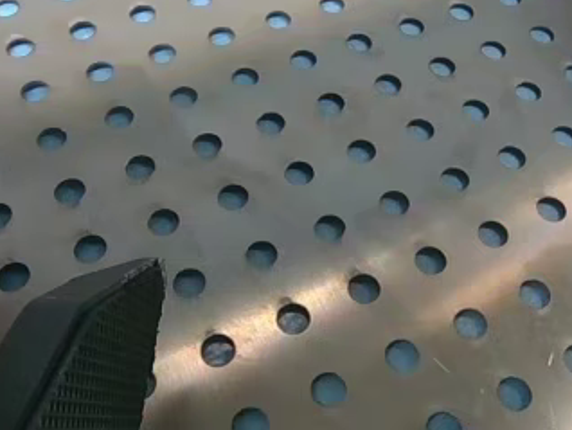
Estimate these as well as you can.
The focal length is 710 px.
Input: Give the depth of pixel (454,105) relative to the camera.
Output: Approximately 16.9 centimeters.
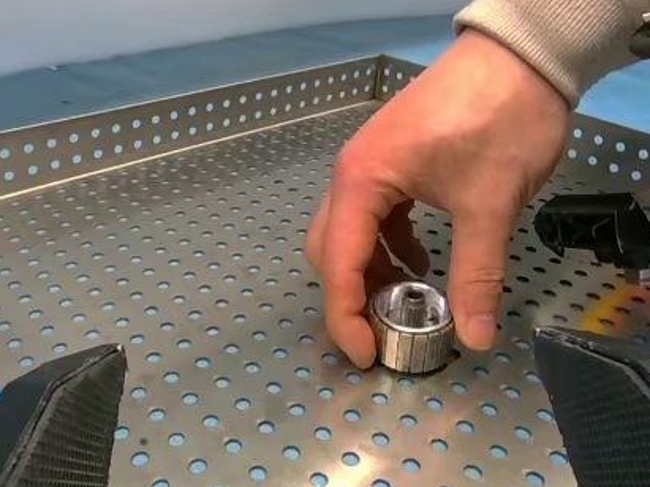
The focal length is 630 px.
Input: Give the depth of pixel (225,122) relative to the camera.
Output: Approximately 44.0 centimeters.
